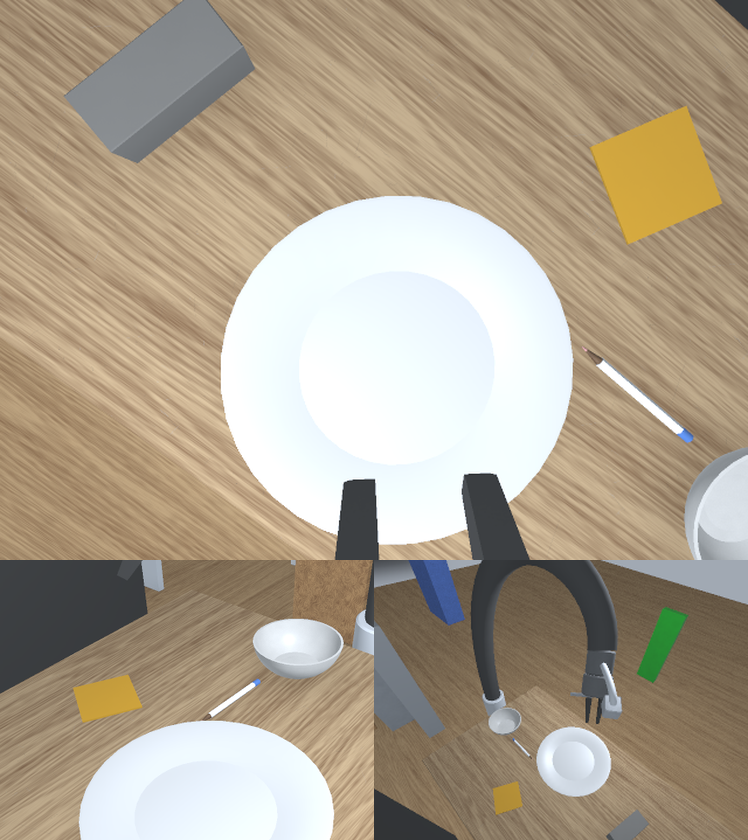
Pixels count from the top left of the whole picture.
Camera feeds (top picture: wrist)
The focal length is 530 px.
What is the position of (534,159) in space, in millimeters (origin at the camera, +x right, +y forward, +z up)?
(121, 395, 91)

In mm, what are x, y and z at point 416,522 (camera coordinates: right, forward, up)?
(32, 392, -181)

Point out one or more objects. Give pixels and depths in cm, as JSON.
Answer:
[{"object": "pencil", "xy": [640, 397], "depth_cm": 40.4}, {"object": "plate", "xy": [395, 364], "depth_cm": 39.5}, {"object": "tile", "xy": [656, 175], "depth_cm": 39.8}, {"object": "block", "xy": [162, 80], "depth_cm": 33.3}]

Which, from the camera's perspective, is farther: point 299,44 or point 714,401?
point 714,401

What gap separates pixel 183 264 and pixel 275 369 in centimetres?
10.2

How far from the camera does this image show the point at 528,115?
393 millimetres

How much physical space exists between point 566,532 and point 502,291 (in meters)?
0.201

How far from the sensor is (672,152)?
0.398 m

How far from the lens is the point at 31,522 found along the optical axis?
1.155 meters

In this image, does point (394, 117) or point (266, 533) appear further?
point (266, 533)

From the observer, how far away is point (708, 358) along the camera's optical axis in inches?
16.24

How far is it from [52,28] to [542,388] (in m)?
0.437

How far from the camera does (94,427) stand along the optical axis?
3.772ft

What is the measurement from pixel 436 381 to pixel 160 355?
0.206 metres

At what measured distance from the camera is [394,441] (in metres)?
0.399

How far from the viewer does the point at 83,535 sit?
116.3 cm

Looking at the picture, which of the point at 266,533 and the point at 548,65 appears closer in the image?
the point at 548,65

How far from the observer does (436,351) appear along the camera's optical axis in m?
0.396
